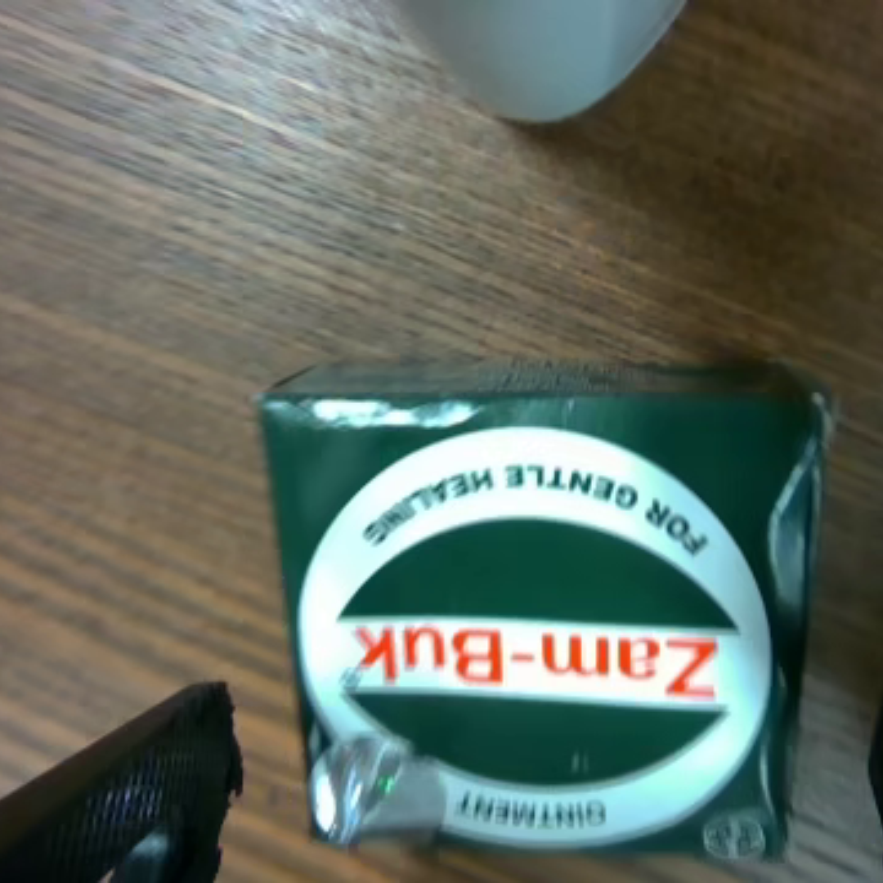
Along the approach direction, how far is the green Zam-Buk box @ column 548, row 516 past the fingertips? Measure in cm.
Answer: 0.5 centimetres
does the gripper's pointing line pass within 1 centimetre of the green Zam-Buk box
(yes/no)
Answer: no
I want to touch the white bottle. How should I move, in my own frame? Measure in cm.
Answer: left 0.2 centimetres; up 7.2 centimetres; forward 4.4 centimetres
